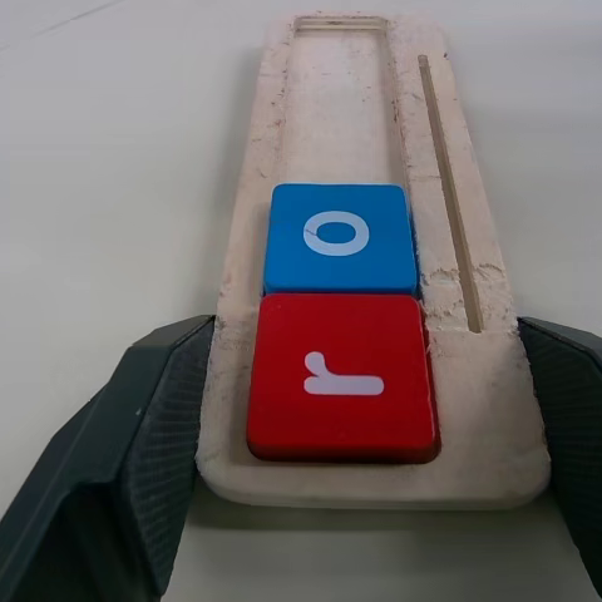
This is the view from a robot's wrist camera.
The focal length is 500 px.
The real width of the letter blocks is roughly 3.1 centimeters.
From the lens, the wooden tray is about 8.7 centimeters away.
The letter blocks appears at a camera distance of 9.5 centimeters.
